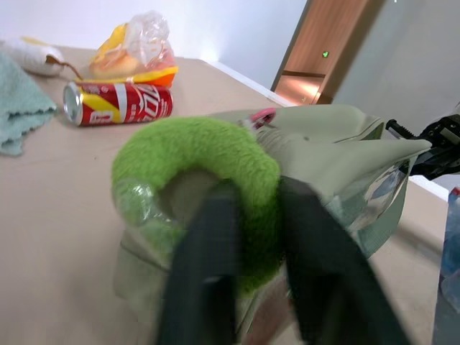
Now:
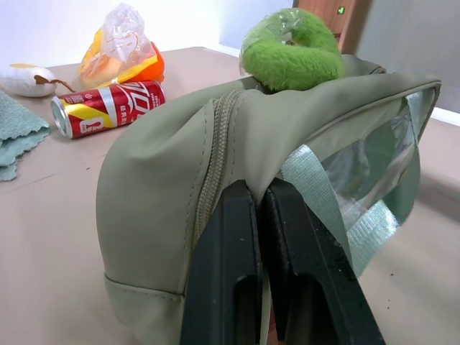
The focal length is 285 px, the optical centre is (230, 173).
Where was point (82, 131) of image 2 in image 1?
[90, 121]
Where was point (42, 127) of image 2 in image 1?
[49, 108]
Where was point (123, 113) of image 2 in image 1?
[133, 112]
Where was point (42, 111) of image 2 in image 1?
[49, 92]
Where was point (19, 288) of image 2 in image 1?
[26, 266]
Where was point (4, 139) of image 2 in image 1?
[12, 113]
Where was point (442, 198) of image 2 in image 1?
[400, 244]
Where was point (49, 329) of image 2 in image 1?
[59, 310]
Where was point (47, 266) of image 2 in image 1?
[54, 249]
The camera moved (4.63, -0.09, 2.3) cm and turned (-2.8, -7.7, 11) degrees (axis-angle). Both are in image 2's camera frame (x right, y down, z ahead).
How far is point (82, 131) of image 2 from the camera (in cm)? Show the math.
Same point in image 1: (90, 121)
Lens distortion: small
With the camera's turn undone = (90, 121) rotated by (2.8, 7.7, -11) degrees = (126, 133)
Shift in x = 126 − 82 = 44 px
Pixels from centre = 126 − 230 = -104 px
Depth = (focal length × move right − pixels from centre × move ahead) ÷ shift = (285 × 4.63 − (-104) × 2.3) ÷ 44 = (1319.55 − (-239.2)) ÷ 44 = 1558.75 ÷ 44 = 35.4 cm
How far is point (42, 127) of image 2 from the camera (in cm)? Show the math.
Same point in image 1: (49, 108)
Lens distortion: small
With the camera's turn undone = (49, 108) rotated by (2.8, 7.7, -11) degrees = (88, 129)
Shift in x = 88 − 42 = 46 px
Pixels from centre = 88 − 230 = -142 px
Depth = (focal length × move right − pixels from centre × move ahead) ÷ shift = (285 × 4.63 − (-142) × 2.3) ÷ 46 = (1319.55 − (-326.6)) ÷ 46 = 1646.15 ÷ 46 = 35.8 cm
